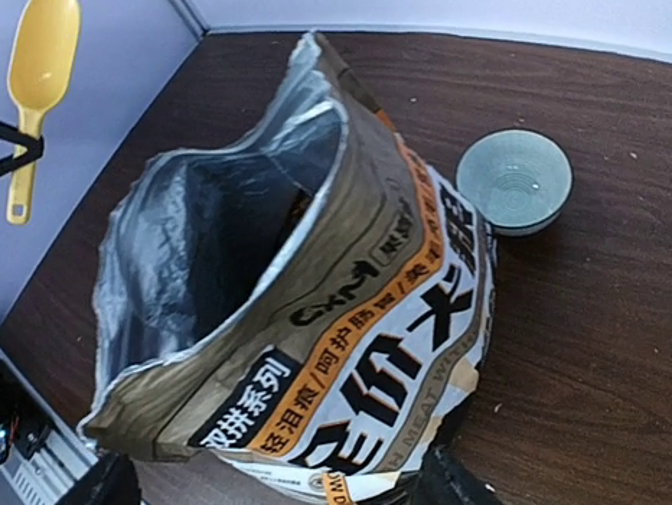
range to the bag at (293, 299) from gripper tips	0.09 metres
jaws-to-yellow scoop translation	0.20 metres left; 0.09 metres up; 0.37 metres forward
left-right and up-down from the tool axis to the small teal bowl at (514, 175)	0.24 metres right; 0.05 metres down
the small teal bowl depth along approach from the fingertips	0.35 metres
